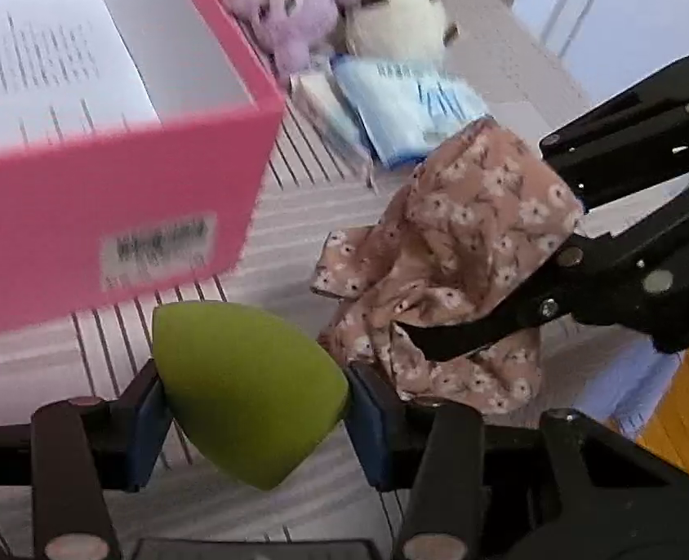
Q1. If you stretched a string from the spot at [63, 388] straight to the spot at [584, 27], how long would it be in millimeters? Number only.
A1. 915

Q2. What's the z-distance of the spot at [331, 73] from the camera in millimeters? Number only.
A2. 399

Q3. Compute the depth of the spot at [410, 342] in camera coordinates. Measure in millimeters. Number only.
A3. 164

